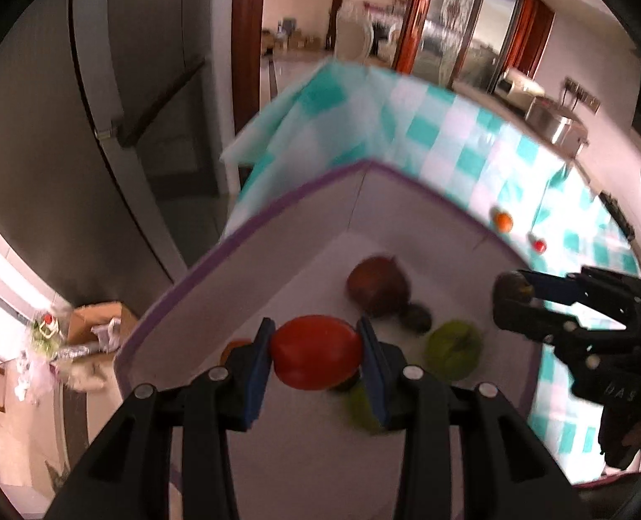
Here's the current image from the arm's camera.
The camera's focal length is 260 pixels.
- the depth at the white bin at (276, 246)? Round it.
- ~23 cm
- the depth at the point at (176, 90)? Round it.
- ~46 cm
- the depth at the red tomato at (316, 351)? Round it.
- ~10 cm
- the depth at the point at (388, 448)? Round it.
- ~20 cm
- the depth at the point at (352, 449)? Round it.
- ~19 cm
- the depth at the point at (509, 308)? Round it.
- ~11 cm
